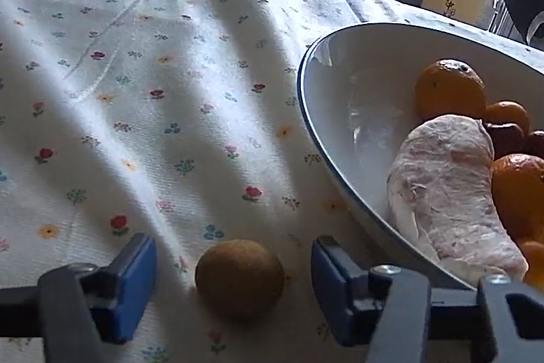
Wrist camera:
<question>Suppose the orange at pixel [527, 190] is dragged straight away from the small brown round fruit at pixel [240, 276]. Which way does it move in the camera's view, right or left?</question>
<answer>right</answer>
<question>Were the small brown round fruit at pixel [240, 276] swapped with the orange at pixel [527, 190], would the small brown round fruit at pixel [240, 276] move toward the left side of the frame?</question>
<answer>no</answer>
